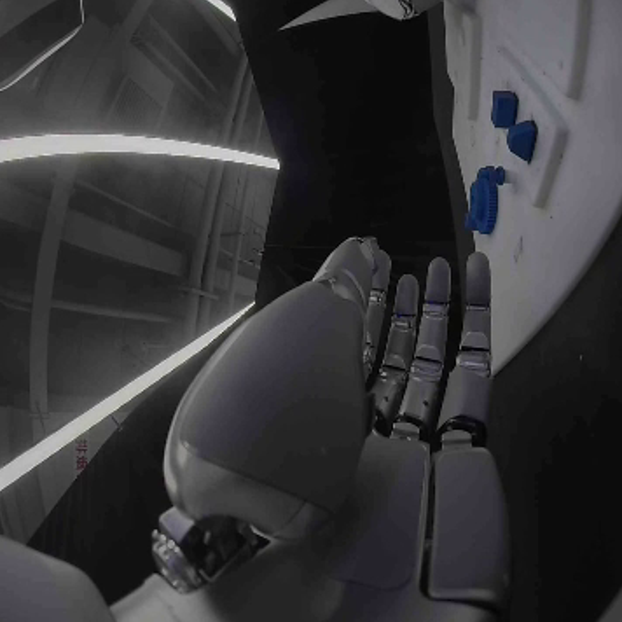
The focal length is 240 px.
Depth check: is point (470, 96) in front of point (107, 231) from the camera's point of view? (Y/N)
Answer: Y
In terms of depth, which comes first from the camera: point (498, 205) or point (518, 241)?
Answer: point (518, 241)
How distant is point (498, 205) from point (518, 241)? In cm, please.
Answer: 4.2
